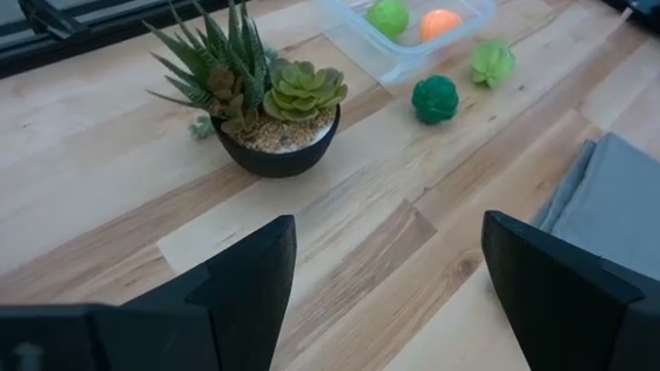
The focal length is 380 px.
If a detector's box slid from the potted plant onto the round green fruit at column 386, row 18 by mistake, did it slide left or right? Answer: right
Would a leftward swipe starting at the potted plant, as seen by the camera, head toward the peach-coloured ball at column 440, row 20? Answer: no
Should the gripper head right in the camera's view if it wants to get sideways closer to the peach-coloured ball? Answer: yes
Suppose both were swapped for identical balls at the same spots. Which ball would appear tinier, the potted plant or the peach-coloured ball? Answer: the peach-coloured ball
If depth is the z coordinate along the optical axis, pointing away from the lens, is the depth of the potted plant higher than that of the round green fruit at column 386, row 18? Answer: no
